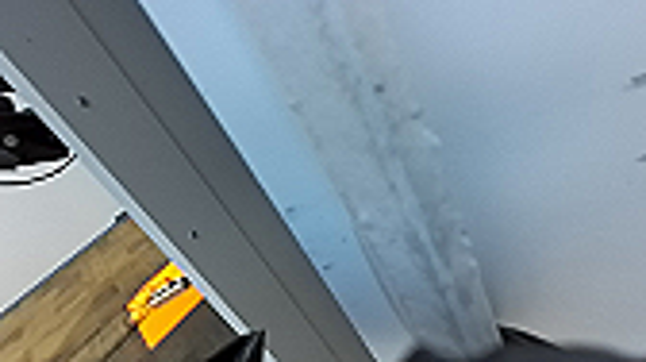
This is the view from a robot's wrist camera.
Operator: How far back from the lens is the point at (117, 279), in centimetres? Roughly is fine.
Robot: ~230 cm
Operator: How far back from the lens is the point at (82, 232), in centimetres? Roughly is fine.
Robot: ~188 cm
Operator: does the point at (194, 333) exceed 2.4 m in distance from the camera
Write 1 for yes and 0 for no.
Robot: 0
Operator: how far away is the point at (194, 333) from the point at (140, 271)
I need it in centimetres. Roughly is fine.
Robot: ~89 cm
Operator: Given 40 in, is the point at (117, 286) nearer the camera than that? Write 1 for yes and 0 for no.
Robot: 0
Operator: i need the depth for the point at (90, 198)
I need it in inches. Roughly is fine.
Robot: ~73 in
